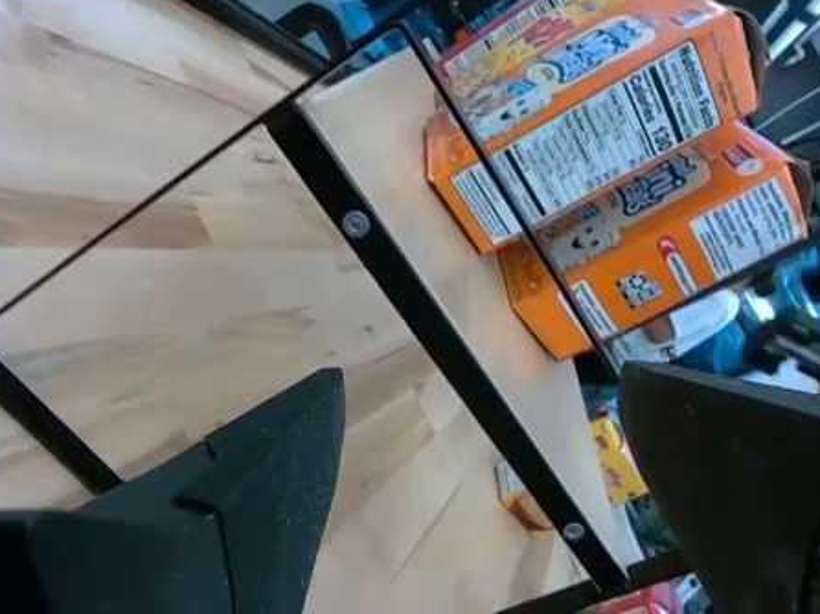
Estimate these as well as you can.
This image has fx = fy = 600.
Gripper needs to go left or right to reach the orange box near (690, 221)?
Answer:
The answer is right.
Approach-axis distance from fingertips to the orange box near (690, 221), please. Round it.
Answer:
0.13 meters along the approach axis.
